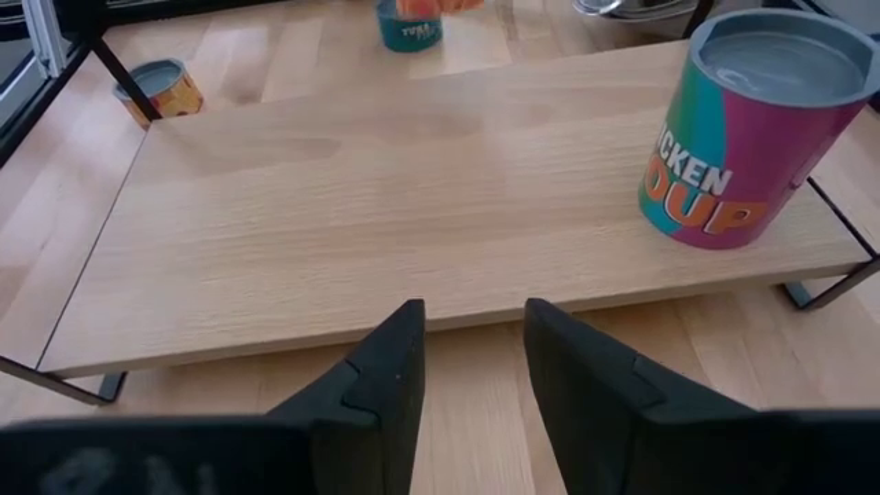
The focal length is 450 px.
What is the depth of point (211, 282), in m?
0.239
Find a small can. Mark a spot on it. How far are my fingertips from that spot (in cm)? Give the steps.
Where the fingertips would meet: at (483, 325), depth ≈ 10.9 cm
Small can: at (780, 77), depth ≈ 17.3 cm
Forward = object depth − fingertip depth = 17.3 − 10.9 = 6.4 cm
Right of the fingertips ≈ 12.3 cm
Down from the fingertips ≈ -8.6 cm
Total distance = √(forward² + right² + down²) = √(6.4² + 12.3² + (-8.6)²) = 16.3 cm
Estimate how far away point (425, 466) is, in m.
0.214
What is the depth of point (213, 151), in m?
0.306
